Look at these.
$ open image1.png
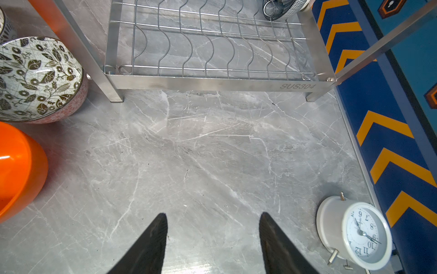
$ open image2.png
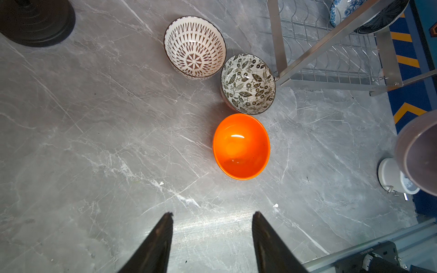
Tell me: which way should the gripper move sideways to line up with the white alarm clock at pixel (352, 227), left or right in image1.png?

right

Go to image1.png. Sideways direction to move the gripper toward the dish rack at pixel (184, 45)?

left

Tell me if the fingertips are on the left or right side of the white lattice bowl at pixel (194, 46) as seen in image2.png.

right

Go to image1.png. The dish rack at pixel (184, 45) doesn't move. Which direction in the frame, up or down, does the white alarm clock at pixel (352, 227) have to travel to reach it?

up

